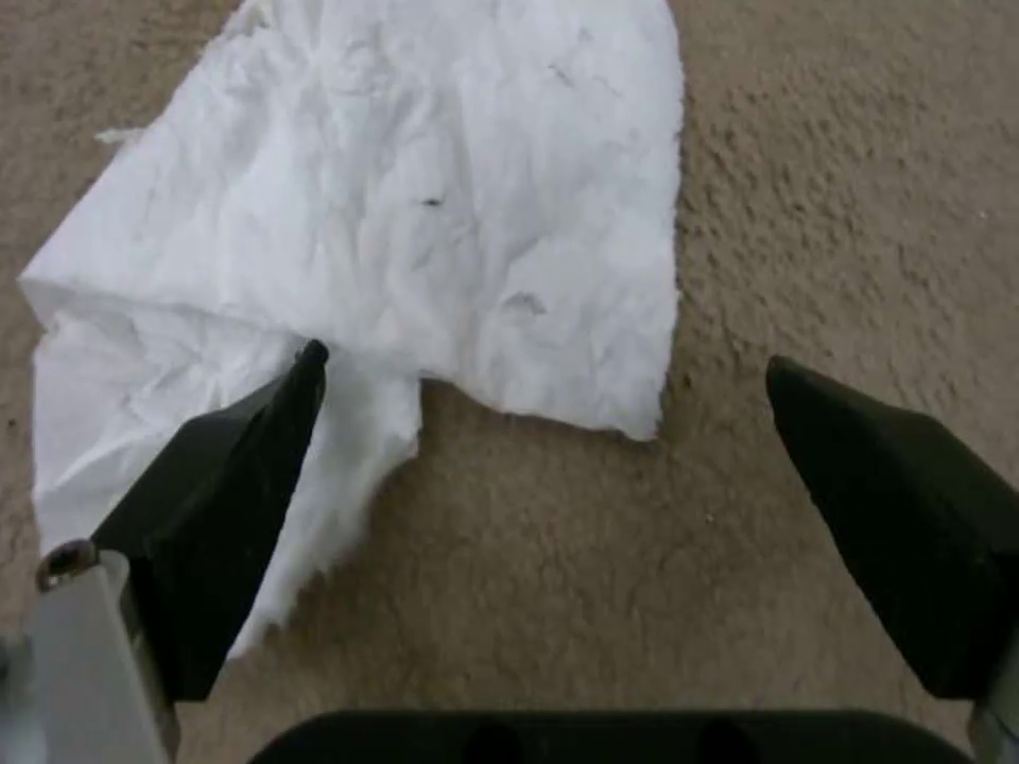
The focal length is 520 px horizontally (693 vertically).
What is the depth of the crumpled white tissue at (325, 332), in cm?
11.2
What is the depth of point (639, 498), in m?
0.12
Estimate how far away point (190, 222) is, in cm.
11.1
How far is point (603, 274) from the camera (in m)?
0.12
